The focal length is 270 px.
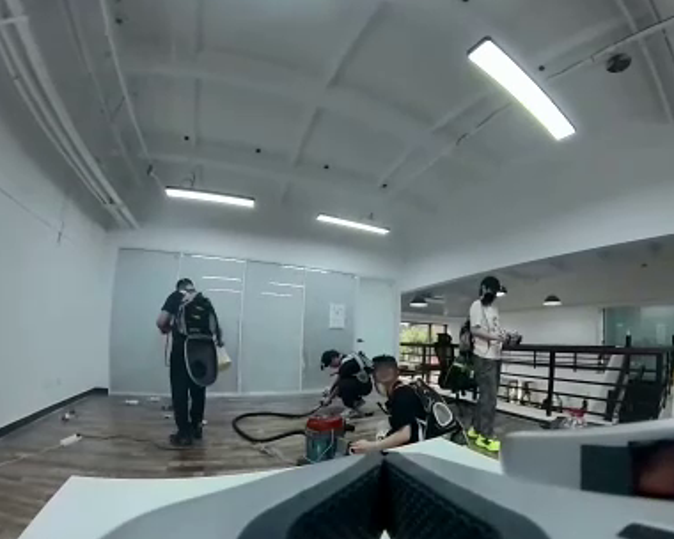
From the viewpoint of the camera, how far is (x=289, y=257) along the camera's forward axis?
4.97 m

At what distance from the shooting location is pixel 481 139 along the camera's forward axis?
3.19 m

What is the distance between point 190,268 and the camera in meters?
4.35

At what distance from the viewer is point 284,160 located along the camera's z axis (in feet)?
13.67

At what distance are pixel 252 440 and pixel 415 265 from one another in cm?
429.2

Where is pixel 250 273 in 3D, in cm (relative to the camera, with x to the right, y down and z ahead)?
(-149.2, 5.1, 467.4)

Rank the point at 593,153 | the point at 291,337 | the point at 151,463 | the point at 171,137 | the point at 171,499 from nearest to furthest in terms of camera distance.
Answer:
the point at 171,499, the point at 151,463, the point at 593,153, the point at 171,137, the point at 291,337

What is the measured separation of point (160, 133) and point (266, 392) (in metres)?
4.28

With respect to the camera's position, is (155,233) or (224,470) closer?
(224,470)

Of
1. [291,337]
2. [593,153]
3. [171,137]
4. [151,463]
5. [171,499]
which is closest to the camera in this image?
[171,499]

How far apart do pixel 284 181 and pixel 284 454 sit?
3904 mm

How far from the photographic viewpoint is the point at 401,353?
5.44 m

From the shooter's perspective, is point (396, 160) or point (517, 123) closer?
point (517, 123)

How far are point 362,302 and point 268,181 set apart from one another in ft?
9.13

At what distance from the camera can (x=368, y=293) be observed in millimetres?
5366

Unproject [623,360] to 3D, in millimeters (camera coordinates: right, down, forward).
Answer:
(6472, 1755, 3794)

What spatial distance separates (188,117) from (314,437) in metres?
3.99

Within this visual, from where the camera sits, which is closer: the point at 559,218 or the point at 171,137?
the point at 559,218

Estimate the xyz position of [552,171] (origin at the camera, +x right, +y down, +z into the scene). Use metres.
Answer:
(2.676, -1.411, 2.797)

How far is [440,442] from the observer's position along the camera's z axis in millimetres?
600

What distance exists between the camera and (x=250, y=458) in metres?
1.81

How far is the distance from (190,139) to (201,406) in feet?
11.58

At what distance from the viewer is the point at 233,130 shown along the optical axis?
3.56 metres
